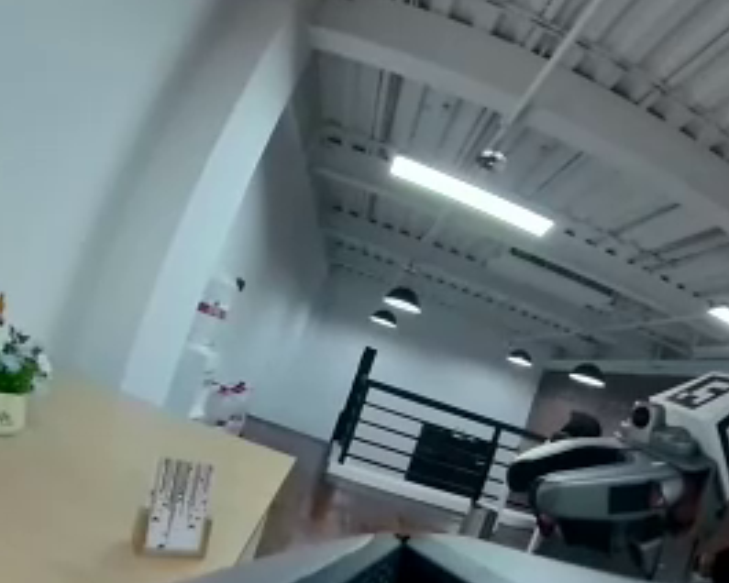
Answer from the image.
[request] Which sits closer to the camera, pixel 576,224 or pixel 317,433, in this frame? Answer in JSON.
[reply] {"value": "pixel 576,224"}
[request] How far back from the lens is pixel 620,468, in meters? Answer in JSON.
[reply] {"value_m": 0.24}
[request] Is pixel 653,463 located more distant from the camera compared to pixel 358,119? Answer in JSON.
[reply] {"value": false}
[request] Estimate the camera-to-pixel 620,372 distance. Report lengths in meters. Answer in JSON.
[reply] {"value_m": 4.54}
